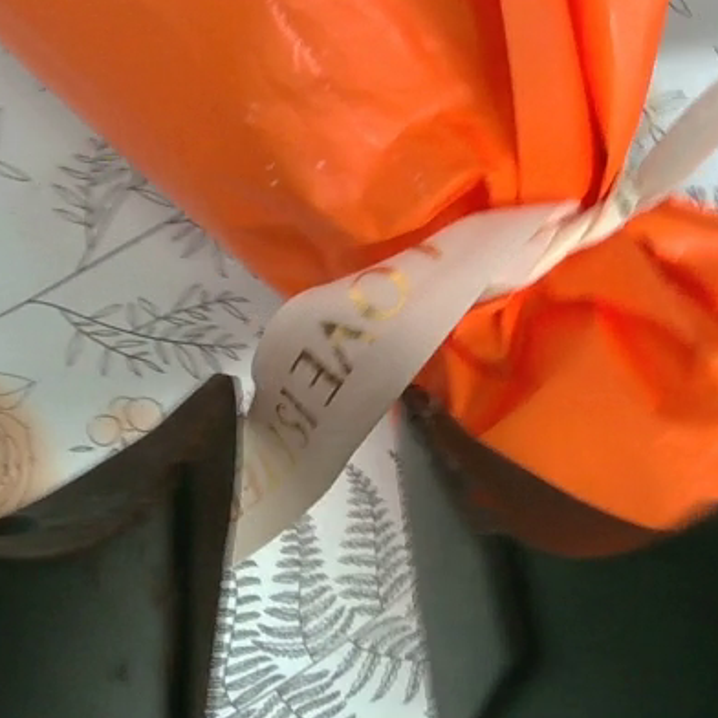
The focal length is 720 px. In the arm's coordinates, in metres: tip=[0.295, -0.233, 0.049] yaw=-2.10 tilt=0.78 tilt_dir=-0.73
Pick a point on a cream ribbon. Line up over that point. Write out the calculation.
Cream ribbon: pixel (336, 330)
Where the gripper would land: (315, 394)
Error right in the image ~ 0.000 m
Error up in the image ~ 0.016 m
Image right, in the arm's axes = (cos(yaw), sin(yaw)) = (cos(-2.10), sin(-2.10)) = (-0.505, -0.863)
Image up, in the arm's axes = (-sin(yaw), cos(yaw)) = (0.863, -0.505)
Move = error right * image right + error up * image up = 0.000 * (-0.505, -0.863) + 0.016 * (0.863, -0.505) = (0.014, -0.008) m
Goal = tip + move = (0.295, -0.233) + (0.014, -0.008) = (0.309, -0.241) m
Length of the move = sqrt(0.014**2 + (-0.008)**2) = 0.016 m
Lined up already (within 0.02 m)? 0.016 < 0.02, so yes
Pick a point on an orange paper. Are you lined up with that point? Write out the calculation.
Orange paper: pixel (282, 46)
Where the gripper would land: (315, 394)
Error right in the image ~ -0.009 m
Error up in the image ~ 0.064 m
Image right, in the arm's axes = (cos(yaw), sin(yaw)) = (cos(-2.10), sin(-2.10)) = (-0.505, -0.863)
Image up, in the arm's axes = (-sin(yaw), cos(yaw)) = (0.863, -0.505)
Move = error right * image right + error up * image up = -0.009 * (-0.505, -0.863) + 0.064 * (0.863, -0.505) = (0.060, -0.025) m
Goal = tip + move = (0.295, -0.233) + (0.060, -0.025) = (0.355, -0.258) m
Length of the move = sqrt(0.060**2 + (-0.025)**2) = 0.065 m
Lined up (within 0.02 m)? 0.065 >= 0.02, so no
